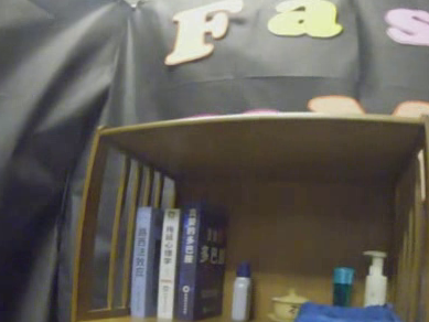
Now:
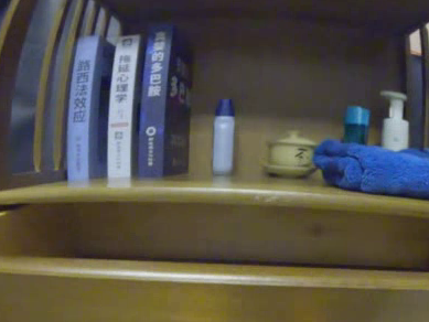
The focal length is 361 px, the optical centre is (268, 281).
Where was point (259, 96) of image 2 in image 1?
[278, 253]
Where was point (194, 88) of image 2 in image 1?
[228, 248]
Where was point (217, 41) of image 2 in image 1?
[246, 206]
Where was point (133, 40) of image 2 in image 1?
[175, 213]
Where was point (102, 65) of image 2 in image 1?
[154, 231]
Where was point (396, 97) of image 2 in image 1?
[376, 256]
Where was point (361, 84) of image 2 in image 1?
[357, 240]
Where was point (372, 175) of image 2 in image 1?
out of view
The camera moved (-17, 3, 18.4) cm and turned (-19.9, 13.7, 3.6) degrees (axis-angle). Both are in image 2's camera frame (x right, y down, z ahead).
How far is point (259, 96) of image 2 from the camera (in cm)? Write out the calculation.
Match in image 1: (278, 253)
Lens distortion: too large to triangulate
Estimated depth: about 56.0 cm
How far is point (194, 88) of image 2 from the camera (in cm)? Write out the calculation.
Match in image 1: (228, 248)
Lens distortion: too large to triangulate
Estimated depth: about 54.8 cm
